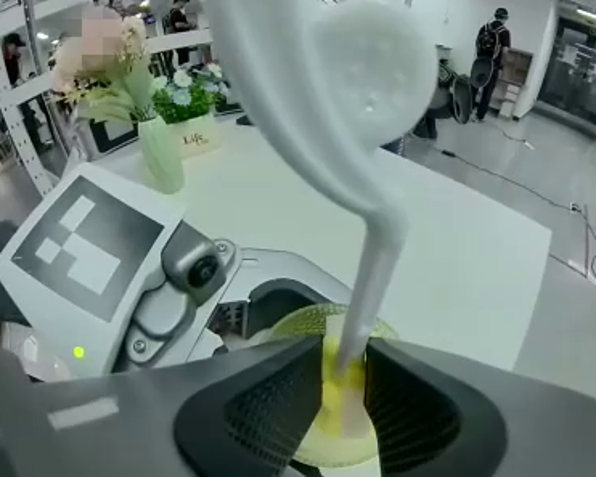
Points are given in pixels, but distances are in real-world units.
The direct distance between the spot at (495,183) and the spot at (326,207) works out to 2.177 m.
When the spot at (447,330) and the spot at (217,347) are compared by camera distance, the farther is the spot at (447,330).
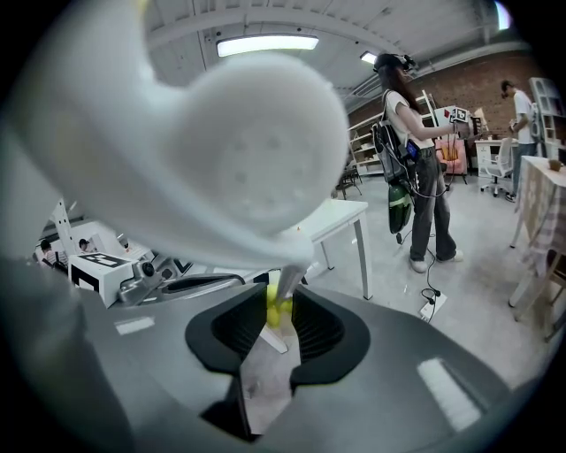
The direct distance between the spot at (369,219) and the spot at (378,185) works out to 1.965 m.
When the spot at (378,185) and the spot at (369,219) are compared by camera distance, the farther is the spot at (378,185).
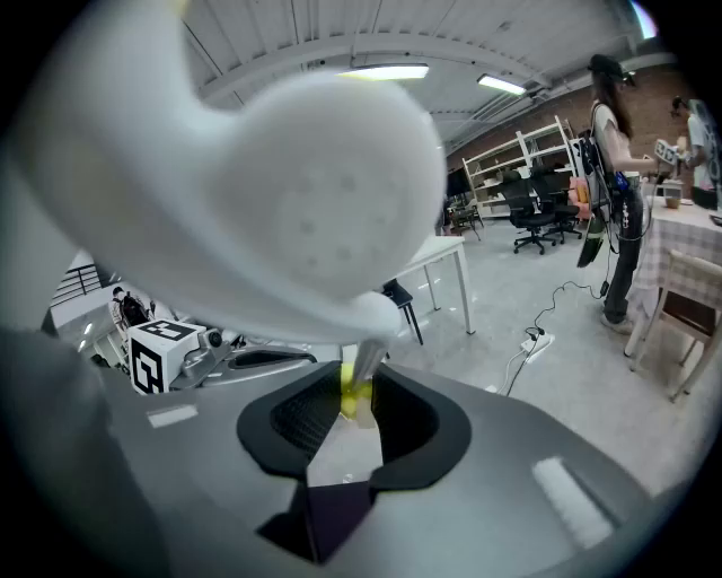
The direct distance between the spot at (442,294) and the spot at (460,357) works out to 0.954 m.
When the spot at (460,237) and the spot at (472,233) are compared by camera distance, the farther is the spot at (472,233).
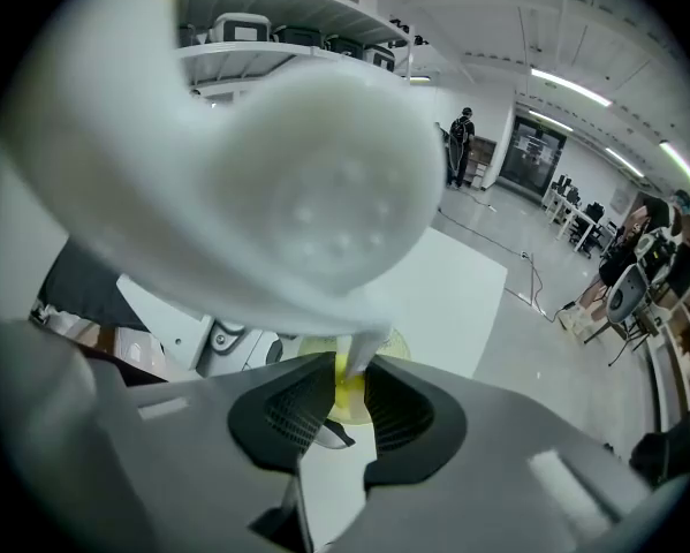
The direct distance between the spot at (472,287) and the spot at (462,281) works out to 0.023 m.
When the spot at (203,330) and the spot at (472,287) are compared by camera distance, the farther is the spot at (472,287).
